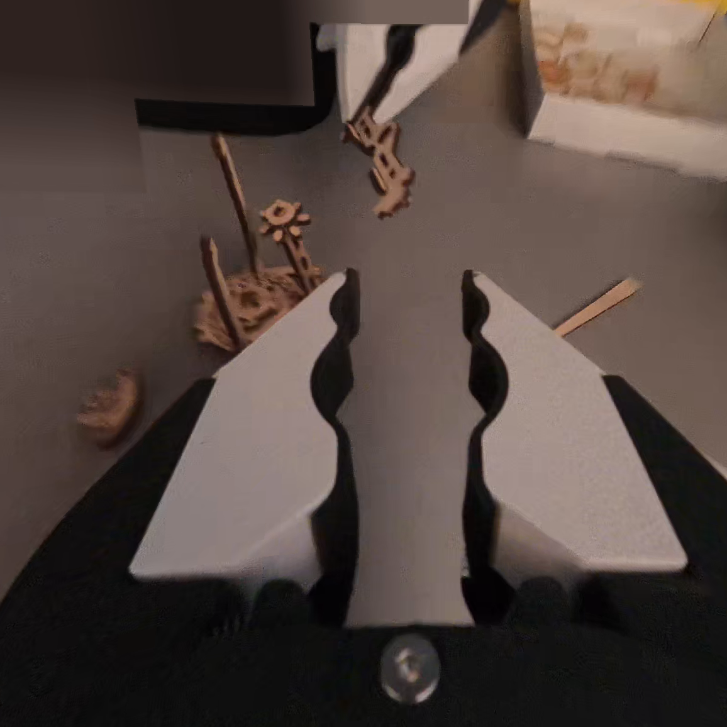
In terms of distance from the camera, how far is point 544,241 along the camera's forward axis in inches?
10.91

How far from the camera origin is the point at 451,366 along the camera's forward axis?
0.772 feet

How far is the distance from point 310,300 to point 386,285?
0.143 m

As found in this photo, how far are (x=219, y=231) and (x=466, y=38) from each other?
0.154 meters

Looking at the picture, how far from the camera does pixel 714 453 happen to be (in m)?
0.223

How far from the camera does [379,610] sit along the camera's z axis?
18.8 centimetres

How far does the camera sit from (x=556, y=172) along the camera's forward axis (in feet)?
1.010

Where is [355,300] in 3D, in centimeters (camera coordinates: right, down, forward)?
(-0.1, -1.7, 13.2)

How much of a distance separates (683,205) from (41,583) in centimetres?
36.4

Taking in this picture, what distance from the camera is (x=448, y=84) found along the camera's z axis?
34.4cm

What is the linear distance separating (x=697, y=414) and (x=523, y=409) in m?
0.200

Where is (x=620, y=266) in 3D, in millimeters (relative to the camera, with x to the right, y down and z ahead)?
(149, -57, 273)

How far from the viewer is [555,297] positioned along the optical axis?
0.259 metres

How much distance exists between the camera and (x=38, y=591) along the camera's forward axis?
6.9cm

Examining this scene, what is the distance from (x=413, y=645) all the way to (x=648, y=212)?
32.3 centimetres

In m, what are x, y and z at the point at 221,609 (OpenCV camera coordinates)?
(-0.016, 0.029, 0.066)

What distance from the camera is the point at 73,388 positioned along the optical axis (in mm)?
219

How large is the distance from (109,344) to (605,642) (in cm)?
22.4
